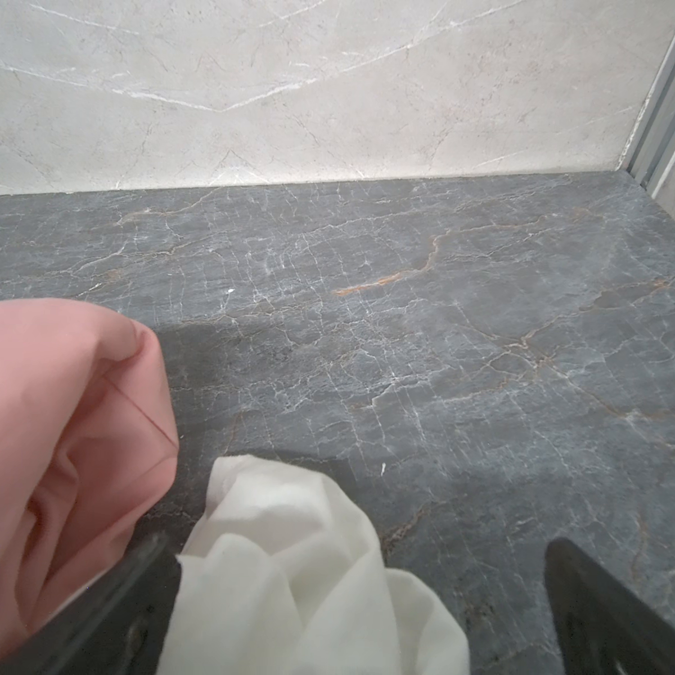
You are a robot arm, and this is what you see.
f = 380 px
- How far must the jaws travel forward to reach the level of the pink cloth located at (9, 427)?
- about 0.011 metres
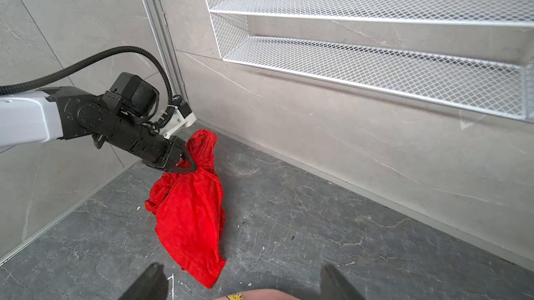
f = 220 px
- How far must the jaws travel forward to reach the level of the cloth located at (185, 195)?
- about 0.312 metres
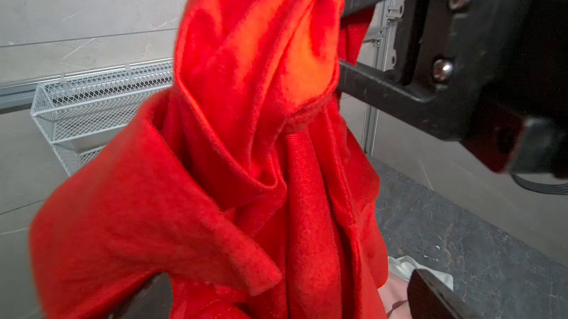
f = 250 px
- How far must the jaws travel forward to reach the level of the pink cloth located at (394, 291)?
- about 0.214 metres
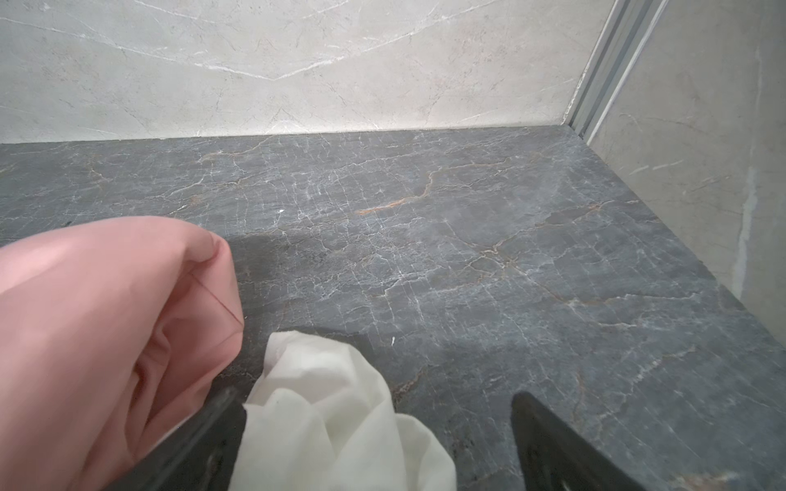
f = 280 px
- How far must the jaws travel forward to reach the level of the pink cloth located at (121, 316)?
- about 0.010 metres
